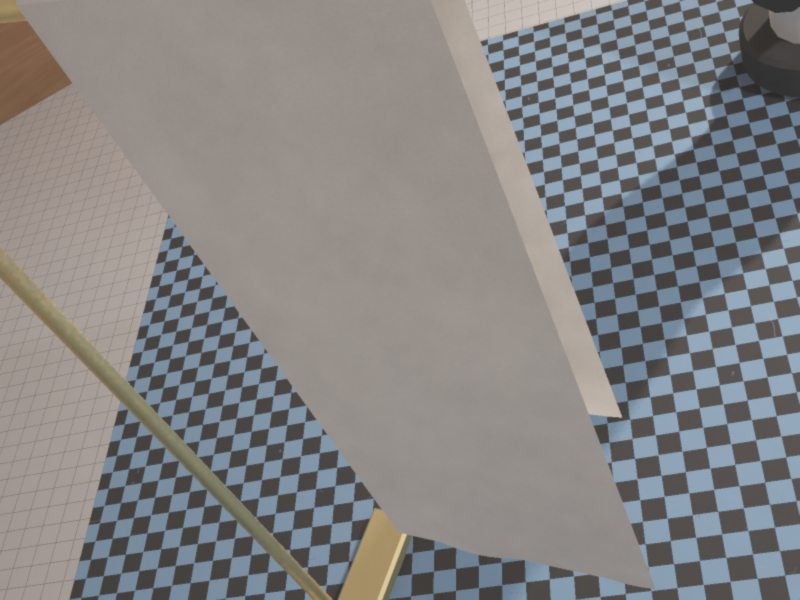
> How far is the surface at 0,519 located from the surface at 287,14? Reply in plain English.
A straight line from the surface at 0,519 to the surface at 287,14 would be 182.3 centimetres long.
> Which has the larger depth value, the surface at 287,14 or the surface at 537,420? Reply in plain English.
Comparing the surface at 537,420 and the surface at 287,14, the more distant object is the surface at 537,420.
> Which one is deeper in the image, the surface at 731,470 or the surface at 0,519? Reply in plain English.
As for the surface at 0,519 and the surface at 731,470, the farther away is the surface at 0,519.
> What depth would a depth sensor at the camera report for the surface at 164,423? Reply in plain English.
From where the picture was taken, the surface at 164,423 is about 48.1 centimetres away.
